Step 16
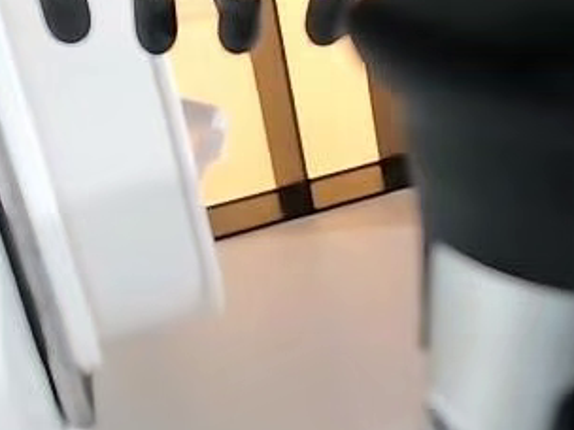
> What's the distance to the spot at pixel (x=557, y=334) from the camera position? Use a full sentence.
The camera depth at the spot at pixel (x=557, y=334) is 7.0cm.
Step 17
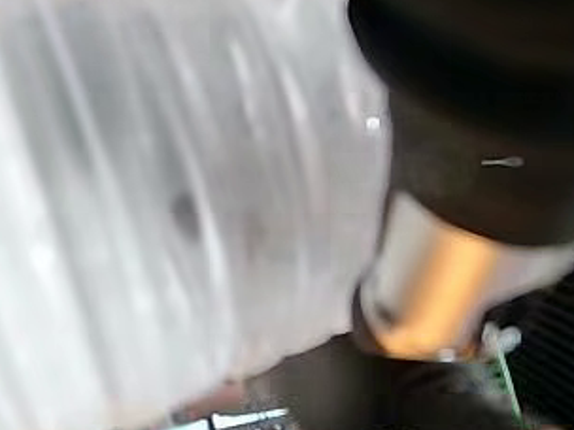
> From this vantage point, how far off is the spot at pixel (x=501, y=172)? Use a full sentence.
Seen from the camera, the spot at pixel (x=501, y=172) lies at a depth of 6.9cm.
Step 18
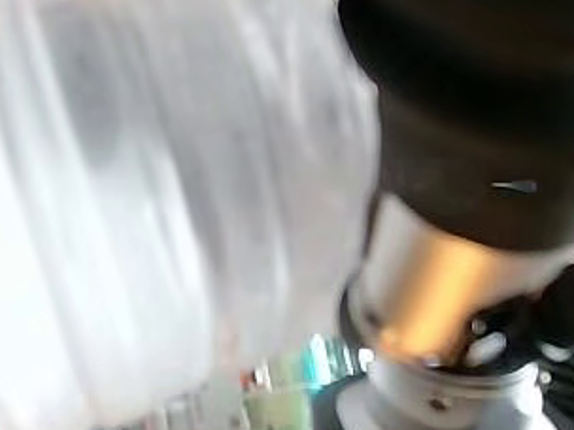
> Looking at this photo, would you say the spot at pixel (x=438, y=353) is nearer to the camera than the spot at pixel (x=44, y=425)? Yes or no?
no
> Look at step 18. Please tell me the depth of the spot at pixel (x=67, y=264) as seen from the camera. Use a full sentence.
Looking through the camera, the spot at pixel (x=67, y=264) is about 8.9cm away.
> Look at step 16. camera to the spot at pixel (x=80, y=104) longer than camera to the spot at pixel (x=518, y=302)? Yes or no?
yes
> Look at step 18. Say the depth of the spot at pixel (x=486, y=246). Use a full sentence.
The camera depth at the spot at pixel (x=486, y=246) is 8.5cm.
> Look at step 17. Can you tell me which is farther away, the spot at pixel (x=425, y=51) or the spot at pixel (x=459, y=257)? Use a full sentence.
Given the spot at pixel (x=425, y=51) and the spot at pixel (x=459, y=257), the farther one from the lens is the spot at pixel (x=459, y=257).
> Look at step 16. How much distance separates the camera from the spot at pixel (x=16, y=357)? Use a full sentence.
Relative to the camera, the spot at pixel (x=16, y=357) sits at a depth of 24.2cm.
